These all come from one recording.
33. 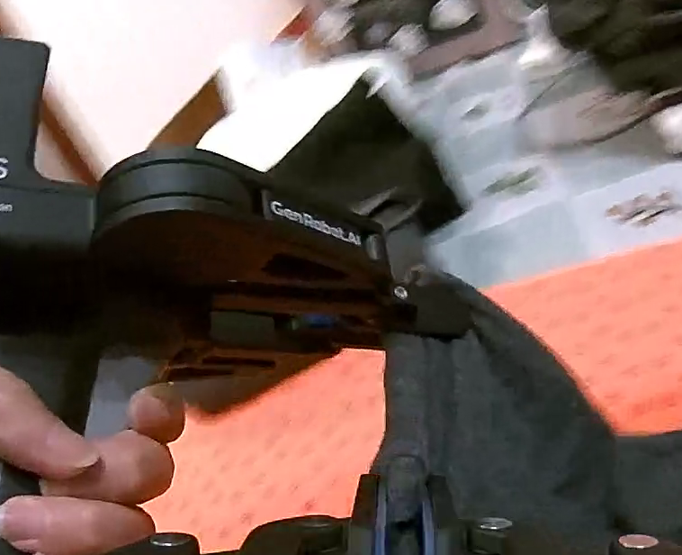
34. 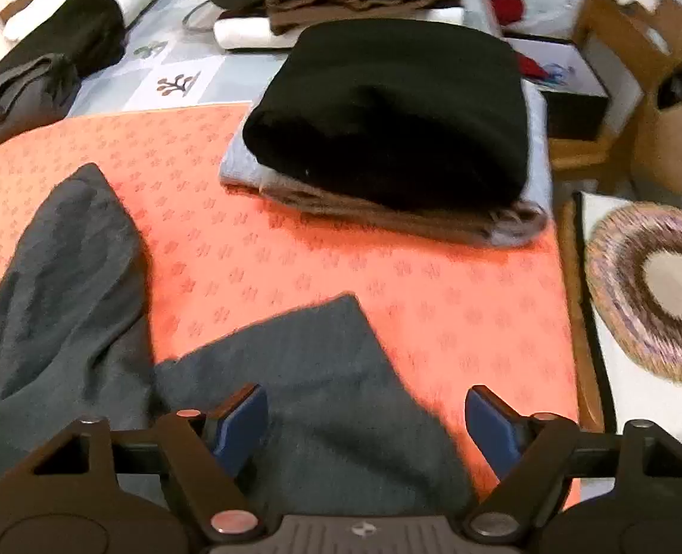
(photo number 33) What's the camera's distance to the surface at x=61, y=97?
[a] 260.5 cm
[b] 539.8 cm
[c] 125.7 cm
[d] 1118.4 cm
[c] 125.7 cm
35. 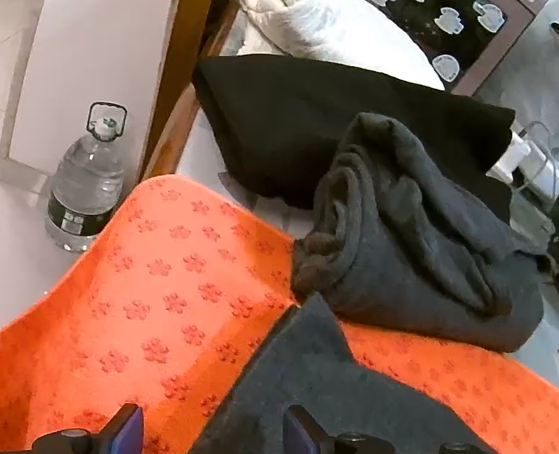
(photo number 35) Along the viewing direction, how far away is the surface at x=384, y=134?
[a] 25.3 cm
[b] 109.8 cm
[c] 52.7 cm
[a] 25.3 cm
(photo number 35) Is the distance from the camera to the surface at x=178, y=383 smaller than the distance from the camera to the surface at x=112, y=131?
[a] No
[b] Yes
[b] Yes
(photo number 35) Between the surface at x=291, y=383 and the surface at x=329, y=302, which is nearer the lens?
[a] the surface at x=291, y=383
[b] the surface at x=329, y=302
[a] the surface at x=291, y=383
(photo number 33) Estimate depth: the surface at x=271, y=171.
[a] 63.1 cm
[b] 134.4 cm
[a] 63.1 cm
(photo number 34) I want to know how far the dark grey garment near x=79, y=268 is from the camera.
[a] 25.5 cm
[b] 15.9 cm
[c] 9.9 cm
[a] 25.5 cm
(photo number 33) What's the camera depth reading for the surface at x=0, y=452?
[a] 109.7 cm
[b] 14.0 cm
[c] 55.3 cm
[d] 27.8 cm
[b] 14.0 cm
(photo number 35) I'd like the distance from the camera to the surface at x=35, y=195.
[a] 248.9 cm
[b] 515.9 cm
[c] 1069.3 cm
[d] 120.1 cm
[d] 120.1 cm
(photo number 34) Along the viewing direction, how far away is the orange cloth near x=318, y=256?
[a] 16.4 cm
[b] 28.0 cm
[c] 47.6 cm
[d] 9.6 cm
[b] 28.0 cm
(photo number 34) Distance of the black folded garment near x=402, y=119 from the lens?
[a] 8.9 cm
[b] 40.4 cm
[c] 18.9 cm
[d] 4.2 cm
[c] 18.9 cm
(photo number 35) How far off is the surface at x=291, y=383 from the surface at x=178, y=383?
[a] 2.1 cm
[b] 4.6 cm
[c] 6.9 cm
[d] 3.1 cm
[b] 4.6 cm
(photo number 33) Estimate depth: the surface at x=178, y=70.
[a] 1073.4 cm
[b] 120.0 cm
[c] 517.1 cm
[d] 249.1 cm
[b] 120.0 cm
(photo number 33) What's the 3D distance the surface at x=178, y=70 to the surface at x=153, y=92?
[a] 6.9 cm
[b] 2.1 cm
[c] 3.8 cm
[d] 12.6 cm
[a] 6.9 cm
